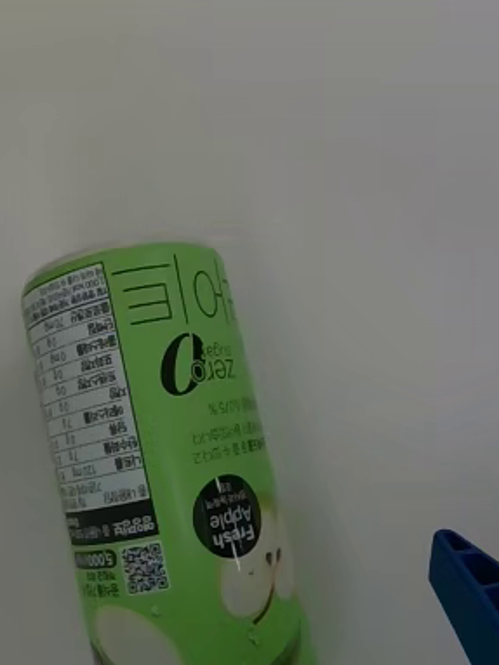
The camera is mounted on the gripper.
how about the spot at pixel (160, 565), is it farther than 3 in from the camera Yes
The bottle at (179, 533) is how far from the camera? 171 mm
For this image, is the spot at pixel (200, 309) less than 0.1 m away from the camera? No
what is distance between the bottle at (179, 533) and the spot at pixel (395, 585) 86 mm
